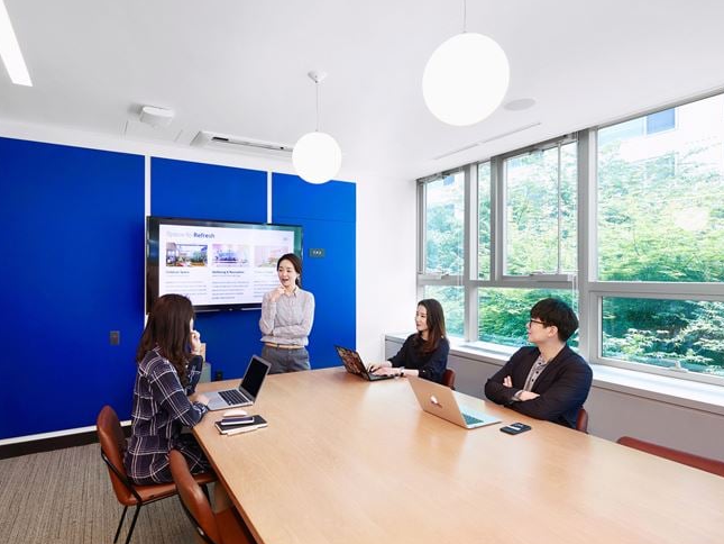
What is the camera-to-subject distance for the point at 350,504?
4.38 feet

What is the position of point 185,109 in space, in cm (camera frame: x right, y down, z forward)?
(-135, -124, 326)

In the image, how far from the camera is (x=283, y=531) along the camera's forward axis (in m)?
1.19

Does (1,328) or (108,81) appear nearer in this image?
(108,81)

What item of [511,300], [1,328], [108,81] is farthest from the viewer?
[511,300]

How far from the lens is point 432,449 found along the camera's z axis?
177 cm

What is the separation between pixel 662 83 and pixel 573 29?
112cm

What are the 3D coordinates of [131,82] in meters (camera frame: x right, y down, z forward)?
(-1.51, -1.24, 2.79)

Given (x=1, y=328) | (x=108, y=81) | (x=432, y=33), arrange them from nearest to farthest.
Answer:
(x=432, y=33), (x=108, y=81), (x=1, y=328)

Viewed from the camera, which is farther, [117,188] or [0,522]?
[117,188]

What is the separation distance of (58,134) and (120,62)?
1.66 m

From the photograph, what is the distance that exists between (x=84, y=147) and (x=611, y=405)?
483cm

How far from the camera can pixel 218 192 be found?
14.4 ft

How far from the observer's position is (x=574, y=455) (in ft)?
5.60

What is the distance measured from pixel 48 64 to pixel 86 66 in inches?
8.5

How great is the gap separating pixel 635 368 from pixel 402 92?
2.82 m

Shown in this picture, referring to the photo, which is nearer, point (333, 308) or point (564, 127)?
point (564, 127)

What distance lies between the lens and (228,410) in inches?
88.9

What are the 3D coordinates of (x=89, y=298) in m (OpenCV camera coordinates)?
(-2.46, 0.24, 3.80)

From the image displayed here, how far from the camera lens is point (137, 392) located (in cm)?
202

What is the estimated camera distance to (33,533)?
8.04ft

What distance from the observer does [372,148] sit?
4.33 metres

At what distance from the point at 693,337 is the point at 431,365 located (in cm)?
193
